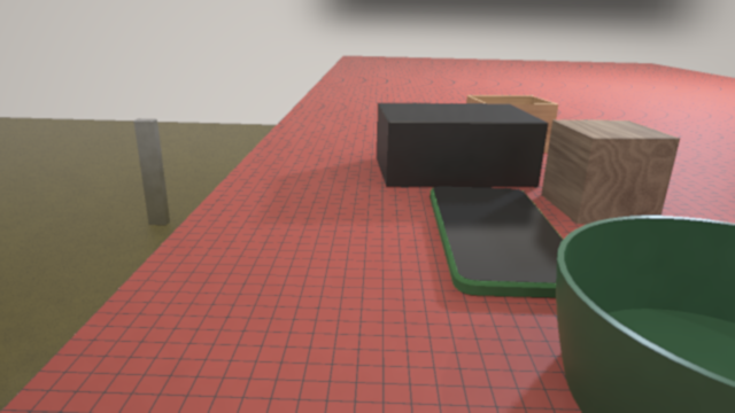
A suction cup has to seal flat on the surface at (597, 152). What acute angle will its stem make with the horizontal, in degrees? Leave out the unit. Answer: 0
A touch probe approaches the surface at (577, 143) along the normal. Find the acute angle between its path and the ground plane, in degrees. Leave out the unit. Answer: 0
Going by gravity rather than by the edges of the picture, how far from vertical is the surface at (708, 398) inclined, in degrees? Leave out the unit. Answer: 5
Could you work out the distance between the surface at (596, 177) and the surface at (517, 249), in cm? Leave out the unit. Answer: 8.8
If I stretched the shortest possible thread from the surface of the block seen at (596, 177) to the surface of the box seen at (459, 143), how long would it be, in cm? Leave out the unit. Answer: 1.7
